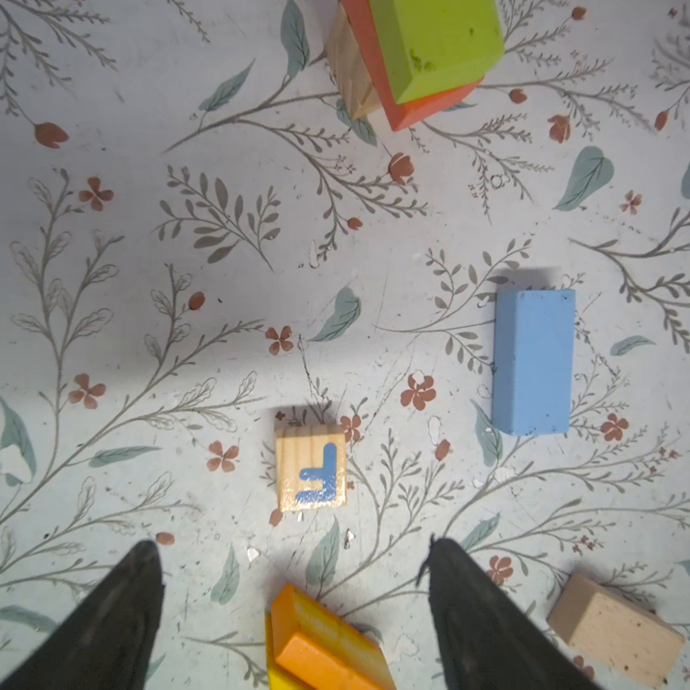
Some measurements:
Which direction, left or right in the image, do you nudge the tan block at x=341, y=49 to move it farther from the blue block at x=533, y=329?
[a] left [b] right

a

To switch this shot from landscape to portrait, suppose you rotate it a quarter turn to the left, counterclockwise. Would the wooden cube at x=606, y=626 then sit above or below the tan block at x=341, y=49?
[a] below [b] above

b

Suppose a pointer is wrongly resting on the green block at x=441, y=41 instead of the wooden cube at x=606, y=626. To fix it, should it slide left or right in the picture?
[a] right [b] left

a

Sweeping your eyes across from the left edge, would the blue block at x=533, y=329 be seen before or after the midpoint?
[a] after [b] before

a

